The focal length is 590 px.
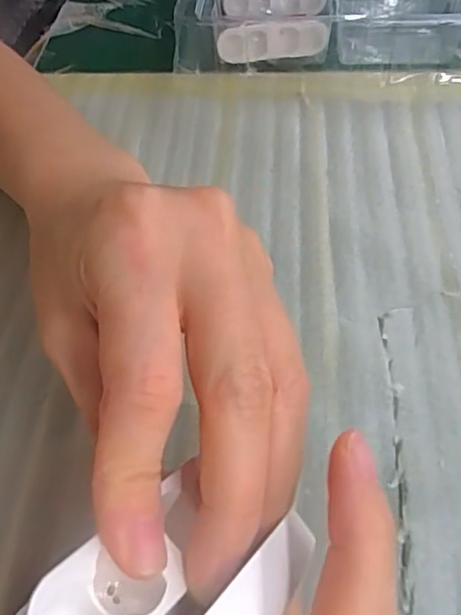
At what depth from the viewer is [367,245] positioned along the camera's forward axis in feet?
0.84

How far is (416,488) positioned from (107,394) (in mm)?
117

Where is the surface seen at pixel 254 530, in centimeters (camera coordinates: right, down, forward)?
(0.5, 4.6, 13.0)

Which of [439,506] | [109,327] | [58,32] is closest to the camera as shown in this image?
[109,327]

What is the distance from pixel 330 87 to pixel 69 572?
0.922ft

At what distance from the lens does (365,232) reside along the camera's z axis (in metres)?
0.26

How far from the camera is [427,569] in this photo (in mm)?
184

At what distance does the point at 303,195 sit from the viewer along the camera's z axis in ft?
0.91

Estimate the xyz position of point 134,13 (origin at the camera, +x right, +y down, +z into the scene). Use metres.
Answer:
(-0.068, -0.206, 0.385)

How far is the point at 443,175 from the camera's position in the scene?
280 mm

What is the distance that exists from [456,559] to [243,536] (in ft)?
0.29

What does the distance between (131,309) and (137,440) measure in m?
0.03

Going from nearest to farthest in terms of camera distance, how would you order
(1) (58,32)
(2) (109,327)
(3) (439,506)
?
(2) (109,327), (3) (439,506), (1) (58,32)

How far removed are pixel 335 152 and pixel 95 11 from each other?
8.31 inches

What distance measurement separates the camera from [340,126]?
0.30 metres

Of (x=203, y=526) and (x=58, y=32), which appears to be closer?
(x=203, y=526)

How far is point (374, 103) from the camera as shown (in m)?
0.31

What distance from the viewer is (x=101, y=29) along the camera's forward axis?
372mm

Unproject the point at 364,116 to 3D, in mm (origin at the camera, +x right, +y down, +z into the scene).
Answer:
(71, -104, 307)

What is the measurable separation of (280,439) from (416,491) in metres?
0.08

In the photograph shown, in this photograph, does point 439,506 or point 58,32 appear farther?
point 58,32

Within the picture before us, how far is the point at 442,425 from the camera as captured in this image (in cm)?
20.9

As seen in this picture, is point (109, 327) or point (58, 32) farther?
point (58, 32)
